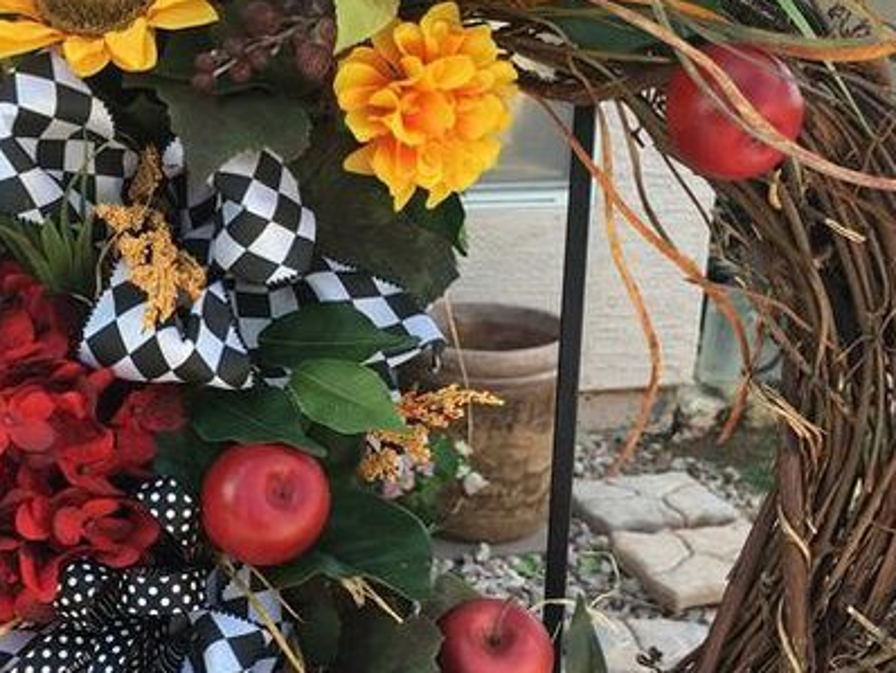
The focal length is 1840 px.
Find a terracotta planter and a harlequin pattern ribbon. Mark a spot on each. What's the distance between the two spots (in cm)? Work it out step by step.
Terracotta planter: pixel (509, 426), depth ~ 280.3 cm
Harlequin pattern ribbon: pixel (95, 165), depth ~ 93.3 cm
Offset in the image plane ~ 48.9 cm
Depth offset = 280.3 - 93.3 = 187.0 cm
Straight-line distance = sqrt(offset in the image plane**2 + depth offset**2) = sqrt(48.9**2 + 187.0**2) = 193.3 cm
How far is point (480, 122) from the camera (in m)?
0.897
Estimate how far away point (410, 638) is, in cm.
96.4
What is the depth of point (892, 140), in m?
0.983
